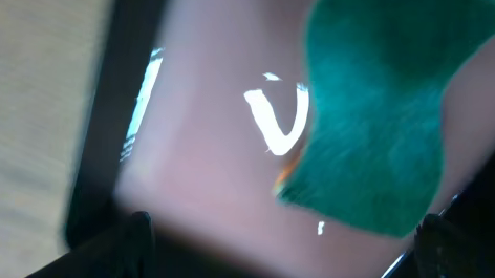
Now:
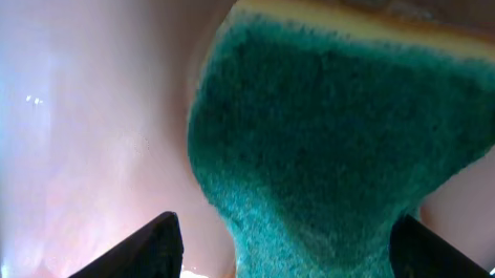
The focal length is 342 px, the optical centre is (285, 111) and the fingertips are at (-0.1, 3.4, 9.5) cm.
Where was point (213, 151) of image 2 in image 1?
[321, 30]
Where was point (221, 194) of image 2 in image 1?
[316, 60]
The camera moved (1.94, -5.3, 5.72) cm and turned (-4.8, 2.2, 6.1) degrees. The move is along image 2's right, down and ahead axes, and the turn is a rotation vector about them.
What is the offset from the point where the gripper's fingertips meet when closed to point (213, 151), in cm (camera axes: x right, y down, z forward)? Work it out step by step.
Match in image 1: (321, 30)
Lens distortion: small
Without the rotation = (321, 30) rotated by (4.8, -2.2, -6.1) degrees = (298, -3)
Parallax in y = -3 - 151 = -154 px
Pixels from centre = -3 - 111 = -114 px
Depth = (focal length * move down - pixels from centre * move ahead) / parallax = (342 * (-5.3) - (-114) * 5.72) / (-154) = (-1812.6 - (-652.08)) / (-154) = -1160.52 / (-154) = 7.5 cm
Right of the camera = (x - centre x) * depth / focal length = (213 - 285) * 7.5 / 342 = -1.6 cm
Down from the camera = (y - centre y) * depth / focal length = (151 - 111) * 7.5 / 342 = 0.9 cm
From the fingertips = (right, down, depth) - fingertips = (-1.6, 0.9, 7.5) - (-0.1, 3.4, 9.5) = (-1.5, -2.5, -2.0) cm
Would closing now pinch that exact spot? no
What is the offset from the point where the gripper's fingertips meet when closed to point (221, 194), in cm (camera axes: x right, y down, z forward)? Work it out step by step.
Match in image 1: (316, 60)
Lens distortion: small
Without the rotation = (316, 60) rotated by (4.8, -2.2, -6.1) degrees = (296, 28)
Parallax in y = 28 - 194 = -166 px
Pixels from centre = 28 - 111 = -83 px
Depth = (focal length * move down - pixels from centre * move ahead) / parallax = (342 * (-5.3) - (-83) * 5.72) / (-166) = (-1812.6 - (-474.76)) / (-166) = -1337.84 / (-166) = 8.1 cm
Right of the camera = (x - centre x) * depth / focal length = (221 - 285) * 8.1 / 342 = -1.5 cm
Down from the camera = (y - centre y) * depth / focal length = (194 - 111) * 8.1 / 342 = 2.0 cm
From the fingertips = (right, down, depth) - fingertips = (-1.5, 2.0, 8.1) - (-0.1, 3.4, 9.5) = (-1.4, -1.4, -1.4) cm
Would closing now pinch that exact spot? no
